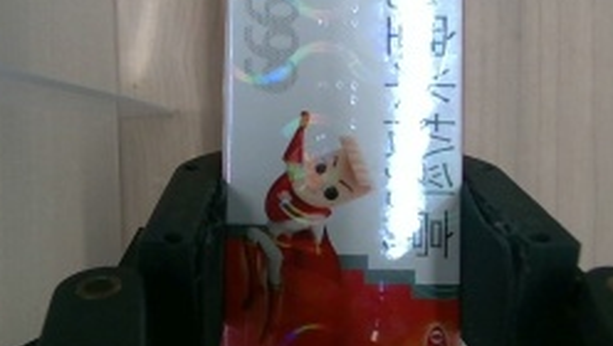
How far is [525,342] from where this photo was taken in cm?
7.4

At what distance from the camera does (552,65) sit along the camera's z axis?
0.473ft

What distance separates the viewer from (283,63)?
3.53 inches

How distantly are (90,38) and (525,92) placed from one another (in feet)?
0.391

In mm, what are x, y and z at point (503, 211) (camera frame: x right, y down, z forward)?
(29, 6, 80)

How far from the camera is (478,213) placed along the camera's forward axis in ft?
0.271

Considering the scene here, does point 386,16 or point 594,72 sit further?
point 594,72

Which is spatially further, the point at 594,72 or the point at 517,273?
the point at 594,72

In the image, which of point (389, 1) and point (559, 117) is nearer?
point (389, 1)

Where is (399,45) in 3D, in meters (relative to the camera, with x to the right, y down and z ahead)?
(0.015, -0.021, 0.089)

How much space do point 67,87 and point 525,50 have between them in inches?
4.91

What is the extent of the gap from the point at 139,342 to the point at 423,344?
4.8 centimetres

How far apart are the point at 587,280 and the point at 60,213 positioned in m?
0.131

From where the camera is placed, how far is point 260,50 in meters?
0.090

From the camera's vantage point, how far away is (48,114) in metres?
0.147

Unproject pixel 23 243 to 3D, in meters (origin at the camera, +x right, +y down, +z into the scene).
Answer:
(-0.080, 0.020, 0.149)

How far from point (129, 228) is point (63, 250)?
0.020m

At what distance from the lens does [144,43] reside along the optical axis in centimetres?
14.5

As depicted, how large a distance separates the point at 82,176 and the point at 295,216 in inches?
3.33

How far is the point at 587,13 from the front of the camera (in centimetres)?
14.3

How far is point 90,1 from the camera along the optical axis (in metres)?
0.144
